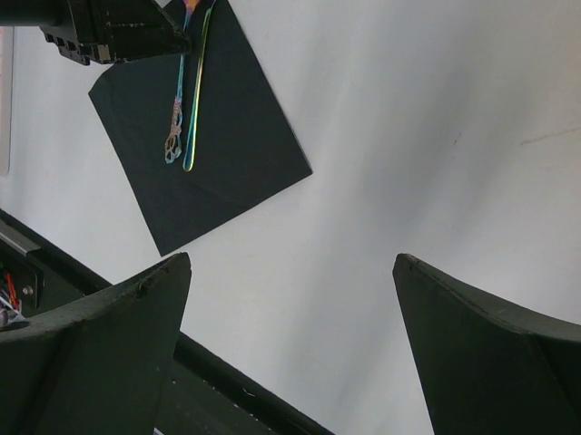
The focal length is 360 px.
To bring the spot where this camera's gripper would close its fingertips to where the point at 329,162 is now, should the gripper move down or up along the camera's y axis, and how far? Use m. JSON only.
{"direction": "up", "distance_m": 0.063}

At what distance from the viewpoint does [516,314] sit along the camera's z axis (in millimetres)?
83

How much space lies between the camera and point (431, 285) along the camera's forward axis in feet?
0.361

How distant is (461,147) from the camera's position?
24.2 centimetres

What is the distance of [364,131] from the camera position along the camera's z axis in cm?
26.8

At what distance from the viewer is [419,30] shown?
0.779ft

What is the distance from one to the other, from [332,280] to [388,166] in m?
0.107

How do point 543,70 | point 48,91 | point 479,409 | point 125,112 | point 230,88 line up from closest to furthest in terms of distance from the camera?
point 479,409
point 543,70
point 230,88
point 125,112
point 48,91

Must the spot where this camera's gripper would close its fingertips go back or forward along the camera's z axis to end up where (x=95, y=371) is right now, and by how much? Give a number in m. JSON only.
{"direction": "back", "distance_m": 0.070}

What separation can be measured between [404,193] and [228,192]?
158mm

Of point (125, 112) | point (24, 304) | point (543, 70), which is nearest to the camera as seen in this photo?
point (543, 70)

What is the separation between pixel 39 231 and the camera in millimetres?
495

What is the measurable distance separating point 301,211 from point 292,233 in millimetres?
22

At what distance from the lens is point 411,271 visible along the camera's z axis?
0.424 feet

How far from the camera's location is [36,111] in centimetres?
43.9

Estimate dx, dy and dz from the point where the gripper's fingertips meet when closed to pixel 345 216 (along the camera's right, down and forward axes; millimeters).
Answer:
(42, -20, 138)

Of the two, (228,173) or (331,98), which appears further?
(228,173)

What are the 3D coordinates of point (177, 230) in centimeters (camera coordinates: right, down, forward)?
(-12.2, 1.1, 37.1)

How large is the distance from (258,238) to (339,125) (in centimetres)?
12.6

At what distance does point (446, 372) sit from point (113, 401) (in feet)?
0.293

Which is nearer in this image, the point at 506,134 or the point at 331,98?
the point at 506,134

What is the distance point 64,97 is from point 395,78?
37.9 centimetres

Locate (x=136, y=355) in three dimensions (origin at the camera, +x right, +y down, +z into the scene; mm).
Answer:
(-45, 39, 100)

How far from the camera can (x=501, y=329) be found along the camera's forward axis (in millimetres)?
73

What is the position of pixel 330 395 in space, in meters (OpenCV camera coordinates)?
(0.034, 0.165, 0.332)

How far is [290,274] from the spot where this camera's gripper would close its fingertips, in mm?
176
